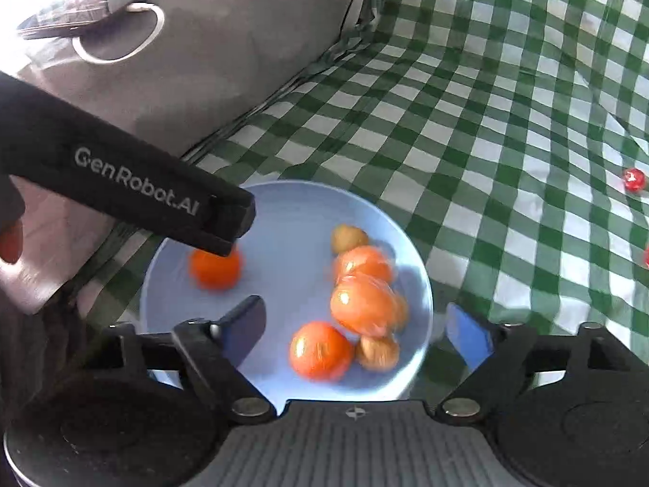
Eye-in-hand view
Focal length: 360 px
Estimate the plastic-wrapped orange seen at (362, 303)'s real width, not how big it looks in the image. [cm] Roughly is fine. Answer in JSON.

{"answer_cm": 5}

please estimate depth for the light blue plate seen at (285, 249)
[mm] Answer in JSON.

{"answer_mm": 270}

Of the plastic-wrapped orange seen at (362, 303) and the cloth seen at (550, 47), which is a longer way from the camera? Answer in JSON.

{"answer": "cloth"}

